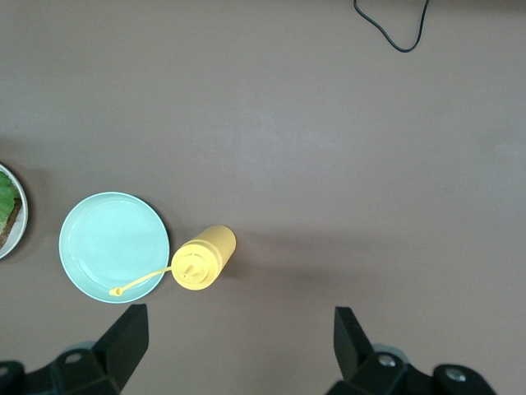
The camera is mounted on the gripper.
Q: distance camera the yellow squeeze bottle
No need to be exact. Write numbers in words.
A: Forty centimetres
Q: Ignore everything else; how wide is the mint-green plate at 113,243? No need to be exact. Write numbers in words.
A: Nineteen centimetres
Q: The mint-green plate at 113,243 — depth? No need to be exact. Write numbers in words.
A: Fifty-seven centimetres
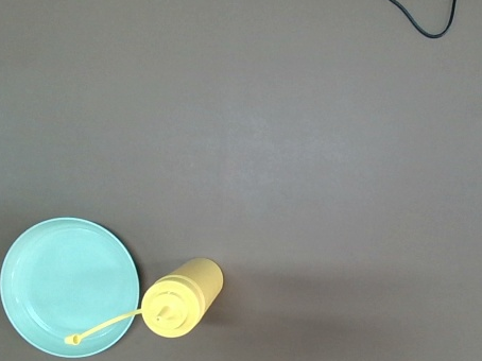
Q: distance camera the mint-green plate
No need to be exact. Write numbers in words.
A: Fifty-nine centimetres
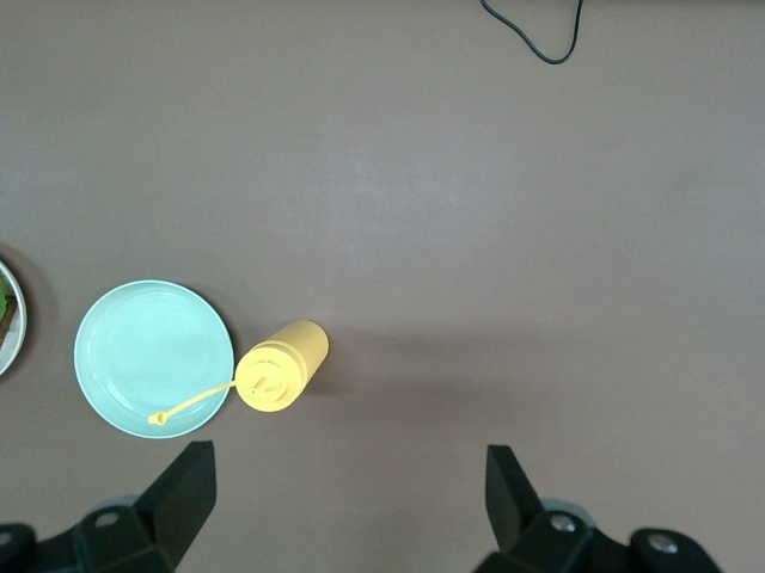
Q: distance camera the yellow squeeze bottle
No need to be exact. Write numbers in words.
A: Forty-one centimetres
